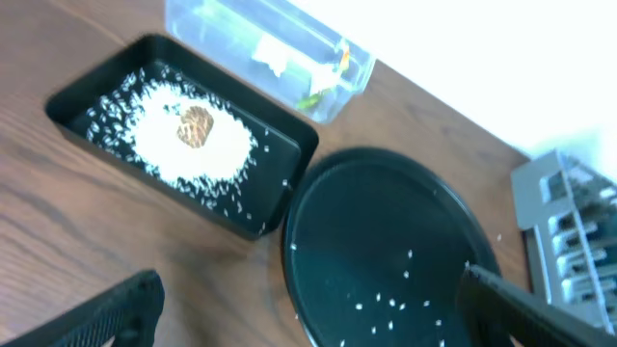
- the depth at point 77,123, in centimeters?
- 35.1 centimeters
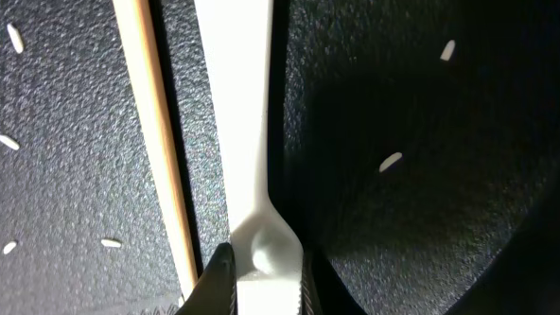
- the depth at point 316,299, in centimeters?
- 7.0 centimeters
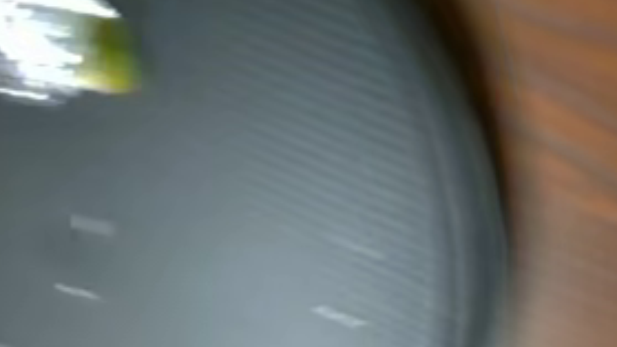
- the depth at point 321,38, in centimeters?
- 24.2 centimeters
